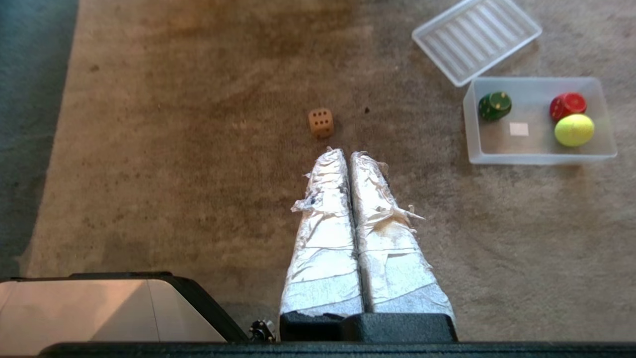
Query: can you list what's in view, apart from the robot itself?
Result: orange-brown die, clear plastic box, ridged clear tray or lid, green, red and yellow objects, brown surface
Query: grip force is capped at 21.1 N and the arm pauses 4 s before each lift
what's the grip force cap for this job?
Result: 21.1 N
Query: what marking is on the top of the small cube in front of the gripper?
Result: dark dots, like a die
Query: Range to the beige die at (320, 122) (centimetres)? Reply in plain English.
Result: Somewhere near 70.4 cm.
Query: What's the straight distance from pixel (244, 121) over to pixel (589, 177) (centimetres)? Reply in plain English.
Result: Close to 79.0 cm.
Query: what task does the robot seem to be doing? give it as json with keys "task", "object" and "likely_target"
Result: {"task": "pick and place", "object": "orange-brown die", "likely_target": "clear plastic box"}
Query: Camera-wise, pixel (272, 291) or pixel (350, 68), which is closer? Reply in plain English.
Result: Going with pixel (272, 291).
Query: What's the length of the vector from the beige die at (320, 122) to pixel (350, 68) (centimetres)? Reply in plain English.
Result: Just about 18.8 cm.
